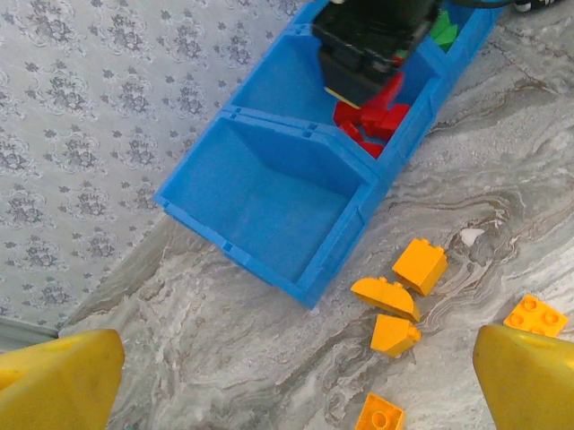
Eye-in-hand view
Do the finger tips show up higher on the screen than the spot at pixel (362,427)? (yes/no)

yes

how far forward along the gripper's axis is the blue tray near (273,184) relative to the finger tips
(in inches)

roughly 16.4 in

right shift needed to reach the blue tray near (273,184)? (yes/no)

no

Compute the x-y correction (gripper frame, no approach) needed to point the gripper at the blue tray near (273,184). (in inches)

left by 1.2 in / down by 4.3 in

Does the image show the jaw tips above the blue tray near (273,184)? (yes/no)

no

